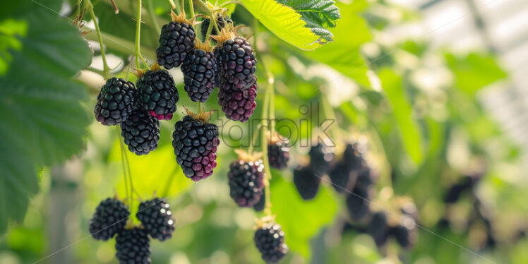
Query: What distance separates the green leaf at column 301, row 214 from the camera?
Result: 14.1 inches from the camera.
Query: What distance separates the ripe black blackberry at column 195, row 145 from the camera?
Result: 8.2 inches from the camera.
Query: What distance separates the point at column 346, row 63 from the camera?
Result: 12.2 inches from the camera.
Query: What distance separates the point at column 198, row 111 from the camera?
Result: 8.5 inches from the camera.
